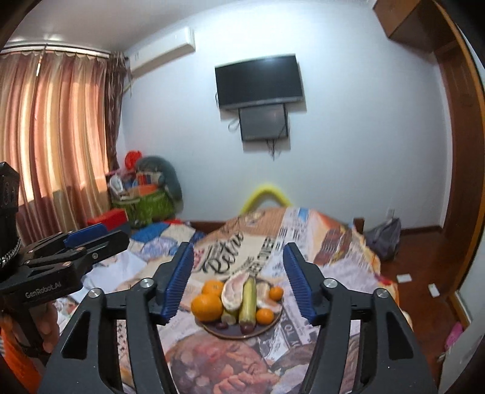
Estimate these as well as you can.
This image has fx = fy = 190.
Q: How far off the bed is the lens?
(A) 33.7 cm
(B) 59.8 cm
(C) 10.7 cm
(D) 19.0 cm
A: (A) 33.7 cm
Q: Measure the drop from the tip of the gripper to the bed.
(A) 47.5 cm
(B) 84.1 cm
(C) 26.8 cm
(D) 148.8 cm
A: (C) 26.8 cm
